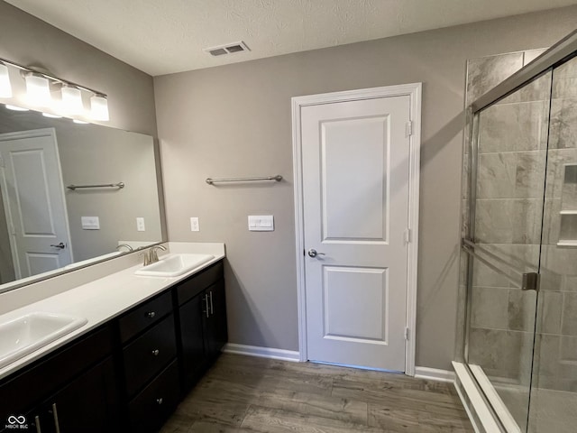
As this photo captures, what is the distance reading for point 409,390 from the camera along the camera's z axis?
6.32 ft

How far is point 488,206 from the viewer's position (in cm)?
180

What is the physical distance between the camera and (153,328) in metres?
1.58

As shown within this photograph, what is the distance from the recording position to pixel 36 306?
144cm

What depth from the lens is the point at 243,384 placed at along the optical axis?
203 centimetres

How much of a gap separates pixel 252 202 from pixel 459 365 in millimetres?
1964

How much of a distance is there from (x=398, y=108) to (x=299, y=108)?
27.6 inches

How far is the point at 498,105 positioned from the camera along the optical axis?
1.68 m

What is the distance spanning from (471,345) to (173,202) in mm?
2621

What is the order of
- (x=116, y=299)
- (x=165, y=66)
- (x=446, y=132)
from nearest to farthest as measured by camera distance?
(x=116, y=299) < (x=446, y=132) < (x=165, y=66)

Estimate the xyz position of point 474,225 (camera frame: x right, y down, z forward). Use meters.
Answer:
(1.28, 0.06, 1.85)

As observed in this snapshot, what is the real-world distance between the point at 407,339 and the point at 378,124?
161 cm

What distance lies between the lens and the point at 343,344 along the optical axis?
2.17 metres

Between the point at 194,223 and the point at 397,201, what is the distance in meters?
1.69

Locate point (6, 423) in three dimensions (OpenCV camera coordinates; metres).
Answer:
(-0.96, 0.70, 0.91)

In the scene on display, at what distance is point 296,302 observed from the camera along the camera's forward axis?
2.24 meters

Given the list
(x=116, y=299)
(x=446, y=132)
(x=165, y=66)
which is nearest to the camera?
(x=116, y=299)

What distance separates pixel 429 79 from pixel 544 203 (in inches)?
40.7

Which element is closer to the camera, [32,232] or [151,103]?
[32,232]

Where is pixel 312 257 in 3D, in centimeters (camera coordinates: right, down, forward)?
(19, 33, 216)

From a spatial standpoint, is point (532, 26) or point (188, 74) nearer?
point (532, 26)

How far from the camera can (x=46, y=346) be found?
40.9 inches
